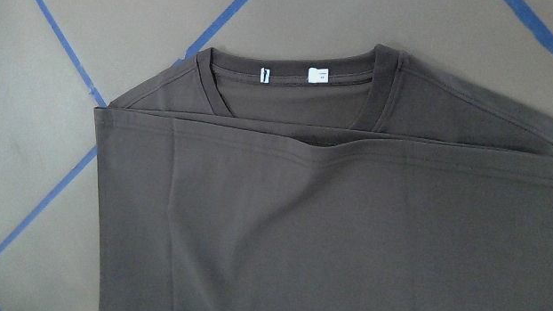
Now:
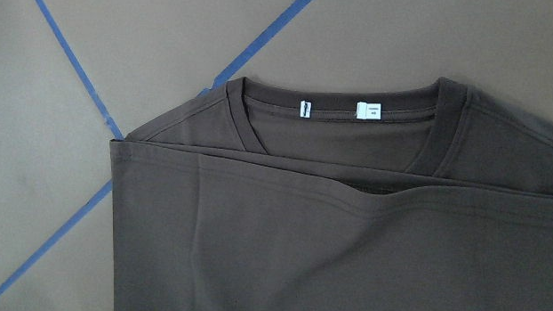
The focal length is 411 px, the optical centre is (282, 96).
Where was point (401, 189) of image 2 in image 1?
[345, 143]
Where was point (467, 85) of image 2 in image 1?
[399, 50]
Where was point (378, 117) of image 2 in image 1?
[326, 80]
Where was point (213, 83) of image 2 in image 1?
[185, 54]
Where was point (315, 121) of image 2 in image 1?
[273, 86]
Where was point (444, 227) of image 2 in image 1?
[381, 175]
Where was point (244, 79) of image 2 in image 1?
[211, 50]
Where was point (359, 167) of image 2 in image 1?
[311, 125]
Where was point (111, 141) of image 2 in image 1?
[95, 108]
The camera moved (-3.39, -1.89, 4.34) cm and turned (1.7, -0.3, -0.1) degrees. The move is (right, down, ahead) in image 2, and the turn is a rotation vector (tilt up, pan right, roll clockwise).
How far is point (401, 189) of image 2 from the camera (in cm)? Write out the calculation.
Same point in image 1: (345, 143)
Lens distortion: small
Without the rotation = (345, 143) rotated by (-1.7, 0.3, 0.1) degrees = (347, 156)
Shift in x = 347 - 401 = -54 px
Pixels from centre = 347 - 282 = 65 px
Depth = (focal length * move right - pixels from centre * move ahead) / shift = (411 * (-3.39) - 65 * 4.34) / (-54) = (-1393.29 - 282.1) / (-54) = -1675.39 / (-54) = 31.0 cm
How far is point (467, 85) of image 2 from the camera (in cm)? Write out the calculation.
Same point in image 1: (399, 50)
Lens distortion: small
Without the rotation = (399, 50) rotated by (-1.7, 0.3, 0.1) degrees = (401, 62)
Shift in x = 401 - 467 = -66 px
Pixels from centre = 401 - 282 = 119 px
Depth = (focal length * move right - pixels from centre * move ahead) / shift = (411 * (-3.39) - 119 * 4.34) / (-66) = (-1393.29 - 516.46) / (-66) = -1909.75 / (-66) = 28.9 cm
